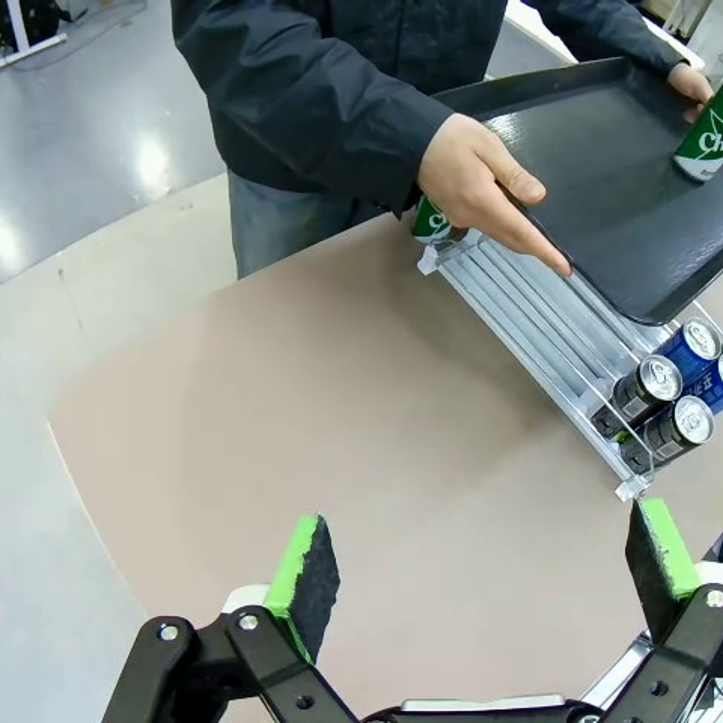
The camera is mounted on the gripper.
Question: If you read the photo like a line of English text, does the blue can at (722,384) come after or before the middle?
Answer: after

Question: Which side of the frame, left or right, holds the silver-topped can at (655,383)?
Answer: right

